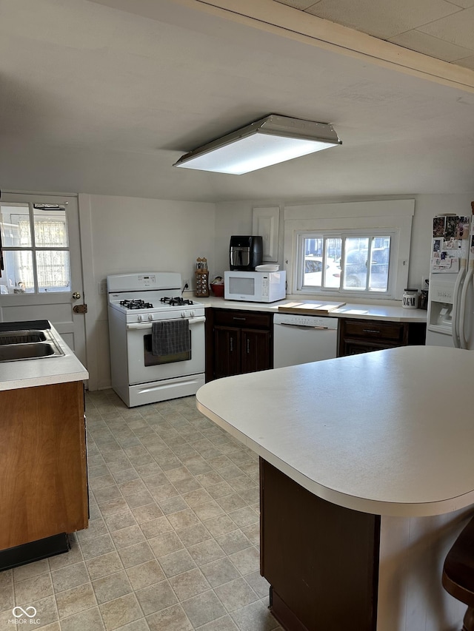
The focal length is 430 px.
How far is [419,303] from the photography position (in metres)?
3.79

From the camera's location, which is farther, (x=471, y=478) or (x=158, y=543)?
(x=158, y=543)

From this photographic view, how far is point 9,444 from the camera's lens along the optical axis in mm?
1897

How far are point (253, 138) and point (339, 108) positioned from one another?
17.8 inches

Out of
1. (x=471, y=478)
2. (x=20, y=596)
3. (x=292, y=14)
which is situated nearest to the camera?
(x=471, y=478)

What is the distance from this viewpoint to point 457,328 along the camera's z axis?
116 inches

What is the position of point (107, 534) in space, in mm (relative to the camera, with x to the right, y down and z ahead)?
(-661, 1114, 2195)

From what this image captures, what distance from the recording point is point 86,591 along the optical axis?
5.98ft

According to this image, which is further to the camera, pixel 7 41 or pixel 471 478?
pixel 7 41

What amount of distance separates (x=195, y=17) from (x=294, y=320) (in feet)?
9.41

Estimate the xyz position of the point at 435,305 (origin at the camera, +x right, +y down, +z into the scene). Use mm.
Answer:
(1477, -72, 3209)

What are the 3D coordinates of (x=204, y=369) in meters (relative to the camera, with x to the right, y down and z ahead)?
(-0.31, 0.53, 4.21)

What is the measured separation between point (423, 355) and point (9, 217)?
3.44 metres

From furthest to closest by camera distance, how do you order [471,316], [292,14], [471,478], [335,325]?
[335,325]
[471,316]
[292,14]
[471,478]

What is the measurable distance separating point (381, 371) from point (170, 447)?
181 centimetres

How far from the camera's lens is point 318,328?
148 inches

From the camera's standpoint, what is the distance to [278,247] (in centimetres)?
456

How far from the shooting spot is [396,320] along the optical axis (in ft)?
11.2

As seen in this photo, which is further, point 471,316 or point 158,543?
point 471,316

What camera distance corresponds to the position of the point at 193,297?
473 cm

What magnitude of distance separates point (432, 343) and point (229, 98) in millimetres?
2261

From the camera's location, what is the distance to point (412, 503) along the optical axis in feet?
2.91

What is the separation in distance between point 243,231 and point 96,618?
3729 millimetres
